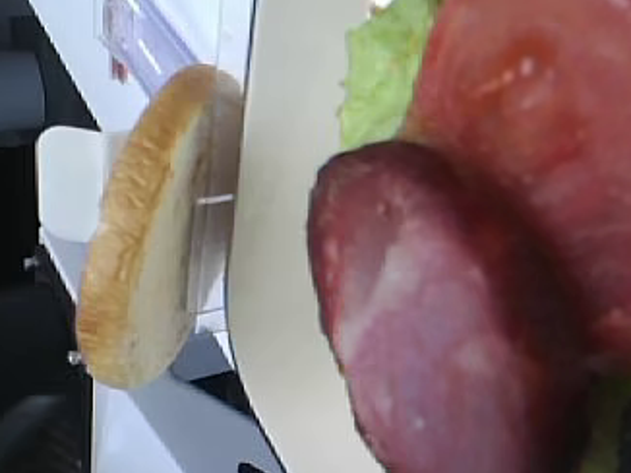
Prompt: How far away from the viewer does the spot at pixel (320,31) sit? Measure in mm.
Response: Around 211 millimeters

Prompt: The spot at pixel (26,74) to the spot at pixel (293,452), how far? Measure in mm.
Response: Around 3255 millimeters

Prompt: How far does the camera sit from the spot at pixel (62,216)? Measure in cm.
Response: Around 28.4 centimeters

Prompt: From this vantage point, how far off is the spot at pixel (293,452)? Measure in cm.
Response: Around 24.0 centimeters

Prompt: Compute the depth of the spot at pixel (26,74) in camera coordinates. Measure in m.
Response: Around 3.281 meters

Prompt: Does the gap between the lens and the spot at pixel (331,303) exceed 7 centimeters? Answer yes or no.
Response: Yes

